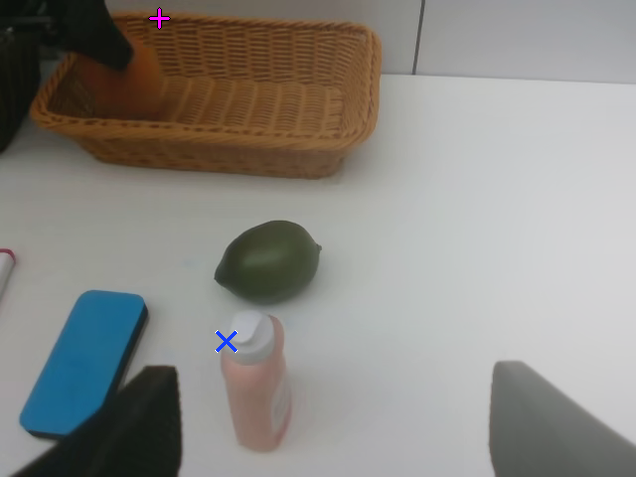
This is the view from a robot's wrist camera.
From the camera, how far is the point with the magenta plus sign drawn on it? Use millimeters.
Roughly 578mm.
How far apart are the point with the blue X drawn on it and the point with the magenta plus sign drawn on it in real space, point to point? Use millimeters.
~392mm
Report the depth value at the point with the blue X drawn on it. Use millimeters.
Roughly 308mm.
